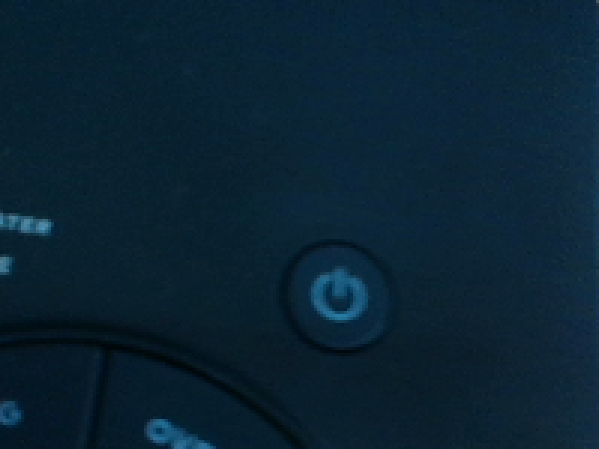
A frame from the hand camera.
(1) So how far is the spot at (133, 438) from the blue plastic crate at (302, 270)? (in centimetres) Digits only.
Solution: Not in frame
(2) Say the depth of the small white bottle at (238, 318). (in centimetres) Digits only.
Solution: Small white bottle not visible
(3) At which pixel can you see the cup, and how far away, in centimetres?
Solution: Not found
